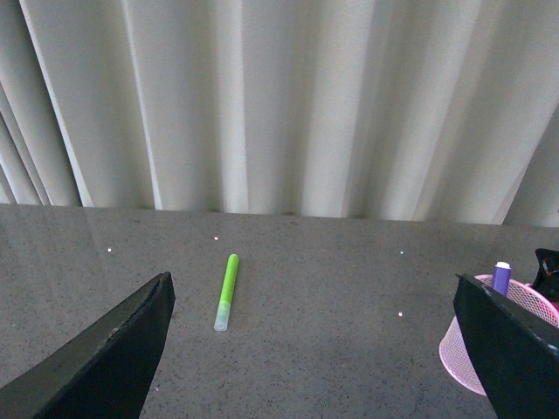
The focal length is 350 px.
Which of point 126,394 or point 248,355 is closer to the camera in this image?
point 126,394

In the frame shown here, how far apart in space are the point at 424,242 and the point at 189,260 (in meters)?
0.399

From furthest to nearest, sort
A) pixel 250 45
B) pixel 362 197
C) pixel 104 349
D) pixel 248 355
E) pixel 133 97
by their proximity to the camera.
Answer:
pixel 362 197 > pixel 133 97 > pixel 250 45 > pixel 248 355 > pixel 104 349

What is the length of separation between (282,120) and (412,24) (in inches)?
9.46

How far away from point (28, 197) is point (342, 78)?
610 millimetres

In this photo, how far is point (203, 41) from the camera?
523mm

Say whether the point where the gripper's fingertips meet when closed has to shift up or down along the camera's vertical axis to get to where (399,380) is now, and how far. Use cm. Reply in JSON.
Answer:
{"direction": "down", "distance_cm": 16.2}

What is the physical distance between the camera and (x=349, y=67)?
19.79 inches

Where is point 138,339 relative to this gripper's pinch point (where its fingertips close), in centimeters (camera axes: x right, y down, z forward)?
(-4.1, 0.7, -2.2)

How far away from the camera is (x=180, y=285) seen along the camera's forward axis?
49.1 centimetres

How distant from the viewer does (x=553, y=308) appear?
13.58 inches

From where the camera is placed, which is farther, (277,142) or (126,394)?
(277,142)

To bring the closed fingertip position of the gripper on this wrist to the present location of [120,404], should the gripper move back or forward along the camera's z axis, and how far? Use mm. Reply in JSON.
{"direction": "back", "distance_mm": 27}

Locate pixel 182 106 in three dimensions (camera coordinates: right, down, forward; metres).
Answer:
(-0.157, -0.177, 0.565)

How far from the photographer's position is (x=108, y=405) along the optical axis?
2.76 inches

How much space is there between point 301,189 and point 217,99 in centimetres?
22.1

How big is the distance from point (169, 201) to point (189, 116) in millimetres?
164

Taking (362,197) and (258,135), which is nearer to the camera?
(258,135)

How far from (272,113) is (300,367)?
37.7 centimetres

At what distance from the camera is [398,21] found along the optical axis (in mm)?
516

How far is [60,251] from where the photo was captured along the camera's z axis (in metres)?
0.543

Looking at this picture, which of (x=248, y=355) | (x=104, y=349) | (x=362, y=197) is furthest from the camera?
(x=362, y=197)

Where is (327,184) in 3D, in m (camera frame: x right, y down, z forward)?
(0.085, -0.053, 0.621)

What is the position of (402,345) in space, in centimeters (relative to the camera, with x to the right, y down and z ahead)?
(15.0, 15.9, 42.2)

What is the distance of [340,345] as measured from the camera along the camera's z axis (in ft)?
1.369

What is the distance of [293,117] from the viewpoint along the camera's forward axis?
58.1 cm

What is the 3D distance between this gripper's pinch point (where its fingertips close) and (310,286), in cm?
40.8
